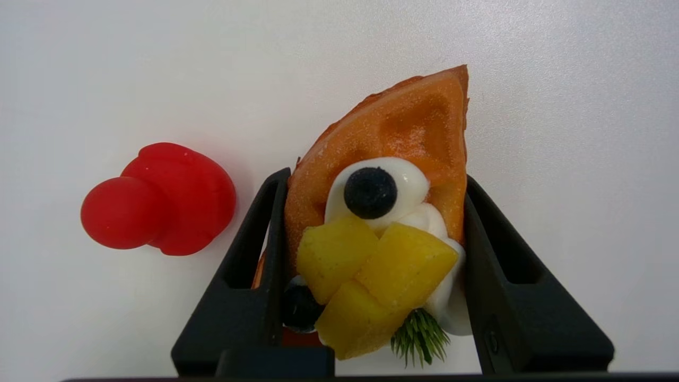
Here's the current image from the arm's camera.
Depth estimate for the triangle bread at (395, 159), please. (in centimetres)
9.8 centimeters from the camera.
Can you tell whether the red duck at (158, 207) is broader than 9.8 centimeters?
No
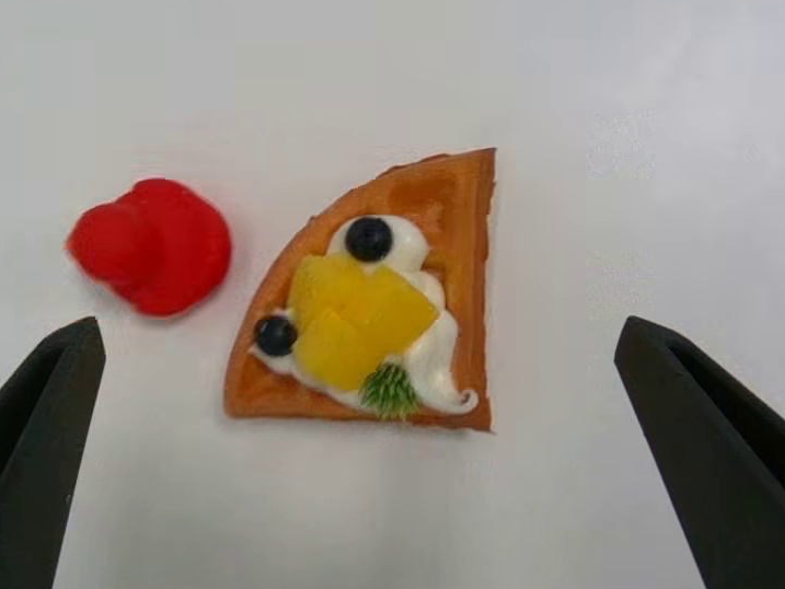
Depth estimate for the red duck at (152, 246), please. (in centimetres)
22.6 centimeters from the camera.
